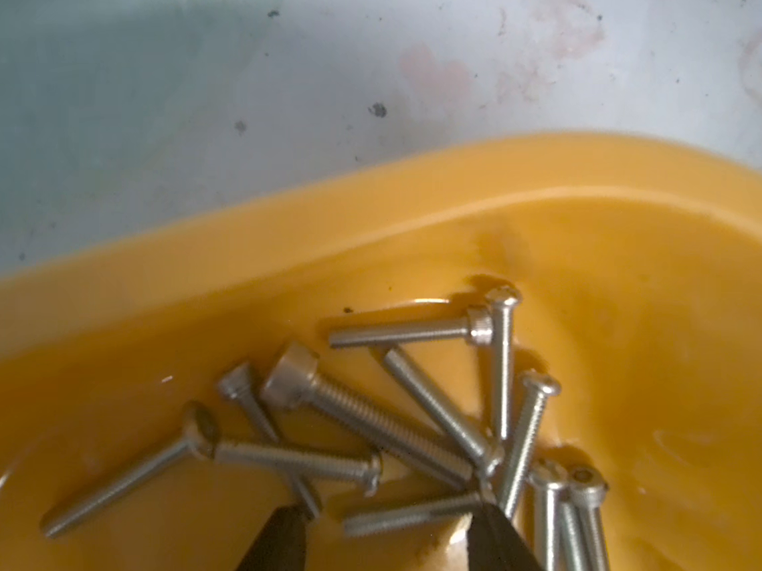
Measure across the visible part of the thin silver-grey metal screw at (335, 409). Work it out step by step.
Real span ≈ 4.0 cm
Edges: (274, 367), (431, 476)
Span in the image = sqrt((431 - 274)^2 + (476 - 367)^2) = 191 px
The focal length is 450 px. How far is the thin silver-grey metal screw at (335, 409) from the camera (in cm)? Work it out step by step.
Depth = focal length * real span / span in the image = 450 * 4.0 / 191 = 9.4 cm
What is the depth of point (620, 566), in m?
0.10
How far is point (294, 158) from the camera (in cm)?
9.6
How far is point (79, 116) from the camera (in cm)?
9.0
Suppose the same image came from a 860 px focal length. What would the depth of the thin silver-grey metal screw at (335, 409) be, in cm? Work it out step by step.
Depth = focal length * real span / span in the image = 860 * 4.0 / 191 = 18.0 cm
